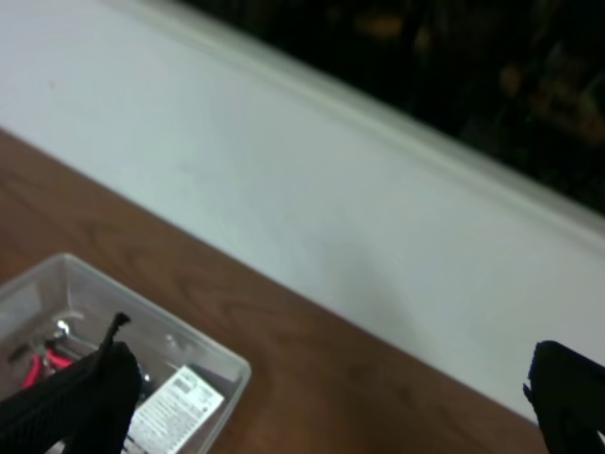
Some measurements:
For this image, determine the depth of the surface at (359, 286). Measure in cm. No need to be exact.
72 centimeters
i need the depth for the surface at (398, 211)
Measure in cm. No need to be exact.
62 centimeters
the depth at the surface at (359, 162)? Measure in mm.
607 millimeters
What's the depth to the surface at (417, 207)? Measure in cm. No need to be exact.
61 centimeters
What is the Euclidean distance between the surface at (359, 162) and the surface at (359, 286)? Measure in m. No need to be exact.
0.24 meters
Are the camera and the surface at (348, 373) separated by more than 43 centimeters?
Yes
